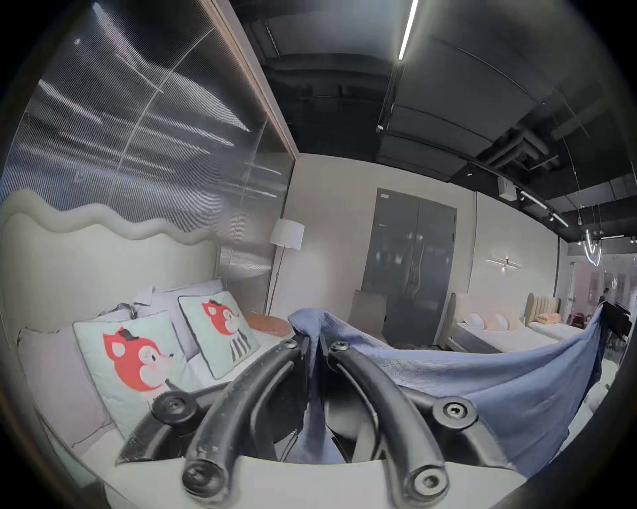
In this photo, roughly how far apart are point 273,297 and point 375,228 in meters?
1.861

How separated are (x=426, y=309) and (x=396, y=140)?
2.541 m

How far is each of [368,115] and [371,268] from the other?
8.766 feet

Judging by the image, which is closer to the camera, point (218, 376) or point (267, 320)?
point (218, 376)

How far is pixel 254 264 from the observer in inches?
87.00

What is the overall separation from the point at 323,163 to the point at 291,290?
208.8 cm

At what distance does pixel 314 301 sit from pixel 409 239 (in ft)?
5.627

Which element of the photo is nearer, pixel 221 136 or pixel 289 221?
pixel 221 136

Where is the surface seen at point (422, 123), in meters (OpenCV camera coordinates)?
(1.157, -1.468, 1.566)

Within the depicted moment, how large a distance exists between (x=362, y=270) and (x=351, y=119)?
2.681 m

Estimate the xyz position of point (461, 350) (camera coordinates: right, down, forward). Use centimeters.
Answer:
(198.4, 133.7, 190.6)

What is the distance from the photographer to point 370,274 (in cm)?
272.2

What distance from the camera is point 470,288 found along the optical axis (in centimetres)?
250.3

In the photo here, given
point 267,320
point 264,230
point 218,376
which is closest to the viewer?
point 218,376

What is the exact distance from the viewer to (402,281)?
2.667 m

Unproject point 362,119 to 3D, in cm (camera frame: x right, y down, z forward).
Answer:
(78.9, -242.5, 278.3)

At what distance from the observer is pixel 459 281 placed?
254.4cm

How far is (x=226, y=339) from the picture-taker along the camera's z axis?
0.788 meters

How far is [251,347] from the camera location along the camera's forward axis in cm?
93.2

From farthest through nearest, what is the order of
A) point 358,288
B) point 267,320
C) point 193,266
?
1. point 358,288
2. point 267,320
3. point 193,266

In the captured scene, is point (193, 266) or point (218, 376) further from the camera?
point (193, 266)

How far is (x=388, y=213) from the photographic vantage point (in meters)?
2.716

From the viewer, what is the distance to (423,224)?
264.8cm
